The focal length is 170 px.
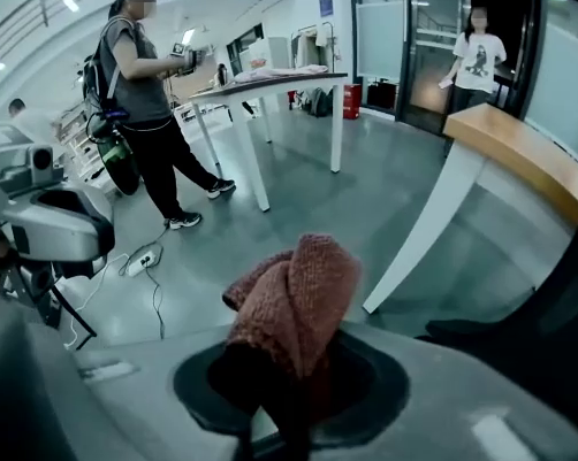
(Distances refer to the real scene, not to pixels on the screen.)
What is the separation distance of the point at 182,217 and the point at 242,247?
1.915 feet

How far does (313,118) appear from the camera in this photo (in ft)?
8.127

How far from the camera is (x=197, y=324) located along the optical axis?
73.6 cm

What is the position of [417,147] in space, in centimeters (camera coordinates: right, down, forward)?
(143.5, -94.3, 158.8)

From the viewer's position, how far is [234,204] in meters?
1.288

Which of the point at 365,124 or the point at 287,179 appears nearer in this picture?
the point at 287,179

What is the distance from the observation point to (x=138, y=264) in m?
0.973

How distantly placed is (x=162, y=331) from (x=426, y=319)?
1.277 m

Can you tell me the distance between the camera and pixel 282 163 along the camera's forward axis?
1.596 m

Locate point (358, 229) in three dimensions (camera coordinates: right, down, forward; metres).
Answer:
(0.406, -0.007, 0.974)

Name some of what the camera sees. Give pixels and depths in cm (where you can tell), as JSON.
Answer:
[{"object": "chair", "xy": [479, 330]}, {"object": "reddish-pink cloth", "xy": [295, 304], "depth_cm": 6.7}]

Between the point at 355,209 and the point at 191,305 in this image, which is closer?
the point at 191,305

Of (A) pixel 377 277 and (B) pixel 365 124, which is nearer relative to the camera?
(A) pixel 377 277

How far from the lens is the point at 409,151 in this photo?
154.0 centimetres

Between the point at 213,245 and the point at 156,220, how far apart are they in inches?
30.15

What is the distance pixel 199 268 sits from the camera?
3.111 ft

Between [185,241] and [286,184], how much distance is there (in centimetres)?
85.0

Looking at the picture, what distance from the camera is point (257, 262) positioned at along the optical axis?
0.924m
